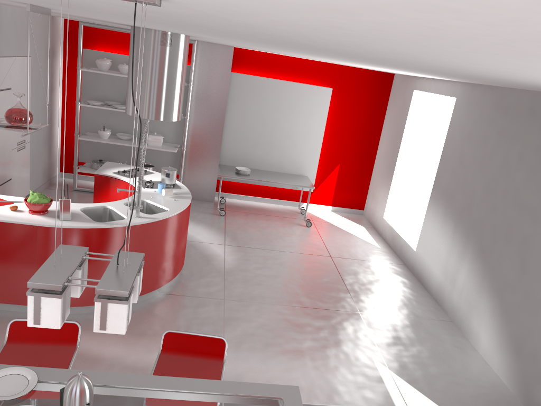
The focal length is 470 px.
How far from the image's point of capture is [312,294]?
5428 millimetres

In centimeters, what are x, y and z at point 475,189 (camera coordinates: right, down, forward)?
(228, -15, 519)

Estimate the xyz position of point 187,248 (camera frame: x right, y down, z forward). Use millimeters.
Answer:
(-1076, 595, 6096)

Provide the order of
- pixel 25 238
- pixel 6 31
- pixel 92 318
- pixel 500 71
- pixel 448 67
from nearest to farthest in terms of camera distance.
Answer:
pixel 500 71 → pixel 448 67 → pixel 25 238 → pixel 92 318 → pixel 6 31

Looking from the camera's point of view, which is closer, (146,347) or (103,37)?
(146,347)

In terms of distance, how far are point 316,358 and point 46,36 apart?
5838 mm

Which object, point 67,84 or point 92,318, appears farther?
point 67,84

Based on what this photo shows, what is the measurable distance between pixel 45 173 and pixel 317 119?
14.7 feet

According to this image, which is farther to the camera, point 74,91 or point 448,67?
point 74,91

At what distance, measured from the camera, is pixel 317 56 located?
17.1ft

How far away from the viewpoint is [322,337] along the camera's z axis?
15.1 feet

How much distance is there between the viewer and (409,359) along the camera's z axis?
14.6ft

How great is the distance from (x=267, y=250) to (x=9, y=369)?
4.53m

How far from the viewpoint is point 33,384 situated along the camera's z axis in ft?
6.58

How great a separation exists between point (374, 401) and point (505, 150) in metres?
2.80

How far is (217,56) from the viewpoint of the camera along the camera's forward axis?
7.40 m

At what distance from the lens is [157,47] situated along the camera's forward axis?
5.00 m

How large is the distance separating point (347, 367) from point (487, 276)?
1.80 meters

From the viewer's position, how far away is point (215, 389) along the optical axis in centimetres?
217

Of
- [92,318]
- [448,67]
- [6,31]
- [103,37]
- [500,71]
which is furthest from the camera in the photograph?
[103,37]

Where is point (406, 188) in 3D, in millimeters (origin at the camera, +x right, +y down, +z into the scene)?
(2232, -238, 7687)

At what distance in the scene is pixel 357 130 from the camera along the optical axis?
8339 millimetres

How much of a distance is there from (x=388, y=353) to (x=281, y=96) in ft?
15.3
